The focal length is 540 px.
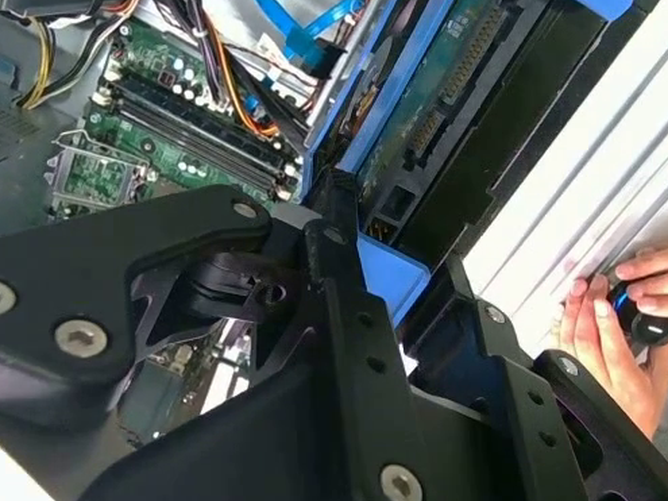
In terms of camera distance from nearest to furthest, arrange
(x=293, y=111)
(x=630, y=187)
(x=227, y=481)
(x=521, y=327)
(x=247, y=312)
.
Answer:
(x=227, y=481) → (x=247, y=312) → (x=293, y=111) → (x=630, y=187) → (x=521, y=327)

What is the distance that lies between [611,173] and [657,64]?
0.09 m

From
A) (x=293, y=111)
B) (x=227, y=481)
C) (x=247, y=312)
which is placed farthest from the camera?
(x=293, y=111)

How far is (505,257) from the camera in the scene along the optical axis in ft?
1.55

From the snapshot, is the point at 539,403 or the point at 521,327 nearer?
the point at 539,403

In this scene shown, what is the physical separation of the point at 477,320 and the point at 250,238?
53mm

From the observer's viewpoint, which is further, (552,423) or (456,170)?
(456,170)

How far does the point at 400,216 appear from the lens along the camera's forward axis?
0.458 feet

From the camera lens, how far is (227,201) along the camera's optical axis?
0.11 m

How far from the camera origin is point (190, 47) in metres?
0.39

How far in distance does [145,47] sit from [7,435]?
1.250ft

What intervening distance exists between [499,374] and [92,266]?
0.07 metres

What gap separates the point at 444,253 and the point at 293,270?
0.05 meters

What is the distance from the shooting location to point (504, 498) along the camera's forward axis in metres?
0.07

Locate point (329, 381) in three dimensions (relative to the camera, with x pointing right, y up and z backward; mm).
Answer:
(-1, -18, -75)

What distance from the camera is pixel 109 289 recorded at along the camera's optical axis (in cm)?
7.5

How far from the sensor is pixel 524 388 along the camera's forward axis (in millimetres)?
92

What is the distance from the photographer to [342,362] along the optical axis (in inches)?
3.02

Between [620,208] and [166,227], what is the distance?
0.45 m

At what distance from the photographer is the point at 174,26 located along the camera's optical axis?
381 millimetres

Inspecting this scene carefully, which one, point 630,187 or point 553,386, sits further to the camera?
point 630,187

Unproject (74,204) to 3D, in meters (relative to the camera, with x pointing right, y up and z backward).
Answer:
(-0.214, 0.038, -0.446)

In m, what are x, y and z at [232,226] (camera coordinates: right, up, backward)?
(-0.019, 0.005, -0.102)
